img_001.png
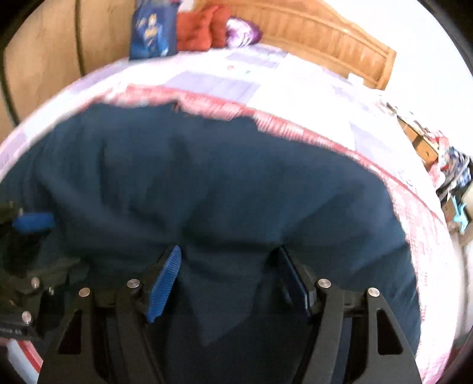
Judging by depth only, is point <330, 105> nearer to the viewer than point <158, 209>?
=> No
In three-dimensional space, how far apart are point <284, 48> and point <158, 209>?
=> Approx. 1828 millimeters
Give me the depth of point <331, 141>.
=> Approx. 381 millimeters
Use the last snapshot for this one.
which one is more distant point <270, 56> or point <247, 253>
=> Point <270, 56>
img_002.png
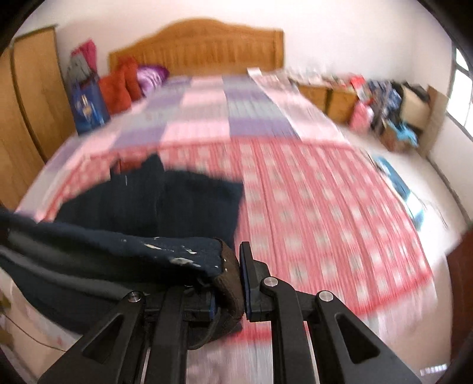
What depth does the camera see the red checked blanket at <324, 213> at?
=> Approx. 472 millimeters
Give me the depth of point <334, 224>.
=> Approx. 445 millimeters
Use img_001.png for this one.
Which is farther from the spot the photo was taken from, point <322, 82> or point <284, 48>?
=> Point <284, 48>
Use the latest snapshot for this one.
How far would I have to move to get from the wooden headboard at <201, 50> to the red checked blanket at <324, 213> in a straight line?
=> Approx. 1982 millimeters
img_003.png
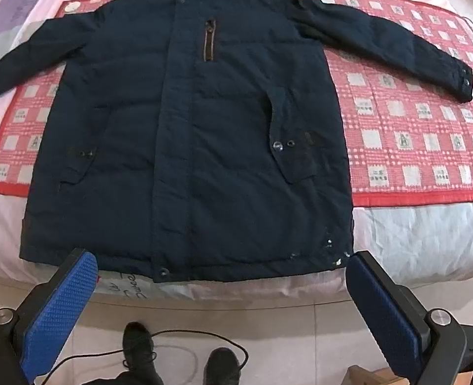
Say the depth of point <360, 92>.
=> Approx. 612 millimeters
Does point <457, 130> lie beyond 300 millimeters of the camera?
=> Yes
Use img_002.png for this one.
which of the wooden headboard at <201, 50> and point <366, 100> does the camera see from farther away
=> Point <366, 100>
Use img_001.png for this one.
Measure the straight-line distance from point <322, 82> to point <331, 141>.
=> Approx. 698 millimeters
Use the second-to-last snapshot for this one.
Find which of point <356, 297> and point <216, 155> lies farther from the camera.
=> Point <216, 155>
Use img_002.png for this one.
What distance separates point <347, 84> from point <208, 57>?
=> Approx. 1723 millimeters
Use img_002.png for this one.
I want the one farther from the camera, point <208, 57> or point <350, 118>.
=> Point <350, 118>
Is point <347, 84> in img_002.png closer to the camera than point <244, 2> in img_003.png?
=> No
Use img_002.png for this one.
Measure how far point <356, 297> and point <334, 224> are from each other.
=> Approx. 213 millimeters
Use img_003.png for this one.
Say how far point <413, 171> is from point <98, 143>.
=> Approx. 644 millimeters
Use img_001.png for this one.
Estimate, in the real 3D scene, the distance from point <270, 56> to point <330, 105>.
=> Approx. 762 millimeters
